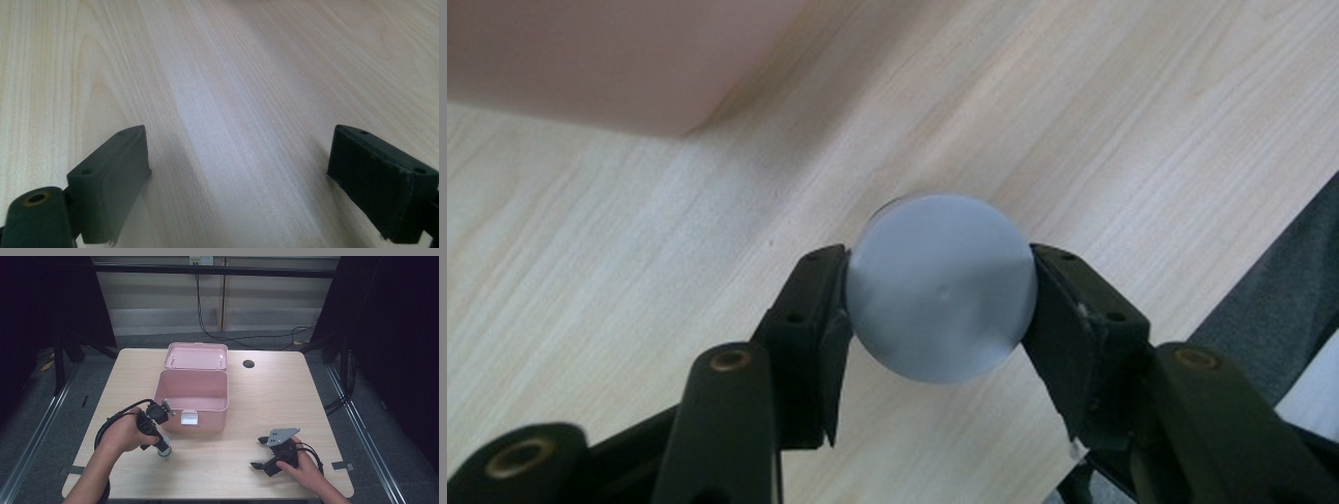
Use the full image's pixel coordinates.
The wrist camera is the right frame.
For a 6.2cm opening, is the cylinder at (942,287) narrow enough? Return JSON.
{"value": true}
